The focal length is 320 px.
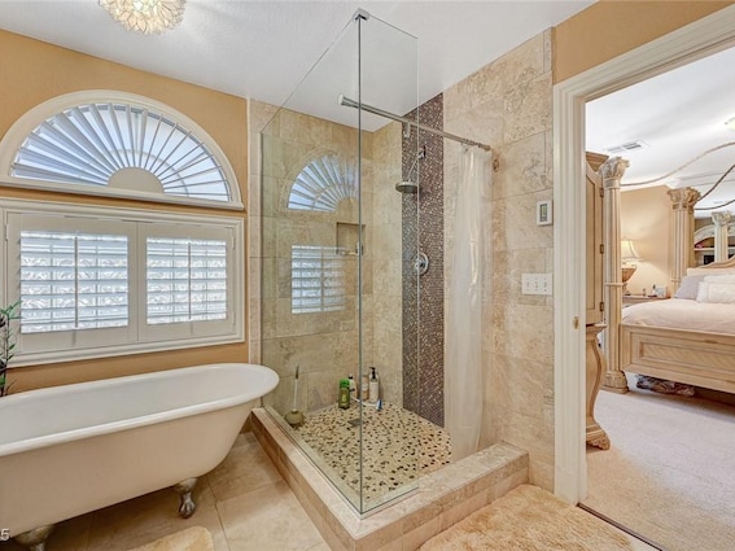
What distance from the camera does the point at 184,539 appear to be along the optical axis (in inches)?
55.3

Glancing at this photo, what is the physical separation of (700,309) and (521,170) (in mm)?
2746

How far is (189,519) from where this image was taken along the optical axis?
5.08ft

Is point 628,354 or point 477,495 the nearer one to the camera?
point 477,495

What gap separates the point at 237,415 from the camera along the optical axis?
165 cm

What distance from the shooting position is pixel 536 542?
4.70ft

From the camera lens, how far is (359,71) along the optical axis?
163cm

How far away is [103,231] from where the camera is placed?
1.94m

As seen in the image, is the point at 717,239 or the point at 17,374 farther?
the point at 717,239

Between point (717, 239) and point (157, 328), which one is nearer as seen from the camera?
point (157, 328)

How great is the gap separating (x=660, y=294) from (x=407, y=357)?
4862mm

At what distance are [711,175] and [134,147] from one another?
6.73m

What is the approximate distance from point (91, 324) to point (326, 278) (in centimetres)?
149

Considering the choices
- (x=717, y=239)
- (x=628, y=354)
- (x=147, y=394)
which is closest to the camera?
(x=147, y=394)

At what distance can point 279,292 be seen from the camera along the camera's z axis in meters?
2.45

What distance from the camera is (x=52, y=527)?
4.21 feet

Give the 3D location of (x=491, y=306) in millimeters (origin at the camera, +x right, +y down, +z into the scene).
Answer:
(759, 192, 2044)

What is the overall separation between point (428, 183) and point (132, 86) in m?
2.13

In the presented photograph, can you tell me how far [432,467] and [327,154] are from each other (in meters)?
2.17

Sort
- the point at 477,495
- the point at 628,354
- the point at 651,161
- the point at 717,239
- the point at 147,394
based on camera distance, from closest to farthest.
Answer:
the point at 477,495
the point at 147,394
the point at 628,354
the point at 651,161
the point at 717,239

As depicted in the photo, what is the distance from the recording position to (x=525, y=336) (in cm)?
189

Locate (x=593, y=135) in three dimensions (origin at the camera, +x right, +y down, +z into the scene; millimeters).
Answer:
(2262, -1414, 3401)

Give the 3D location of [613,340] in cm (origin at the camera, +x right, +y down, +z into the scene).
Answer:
(252, 67, 347)
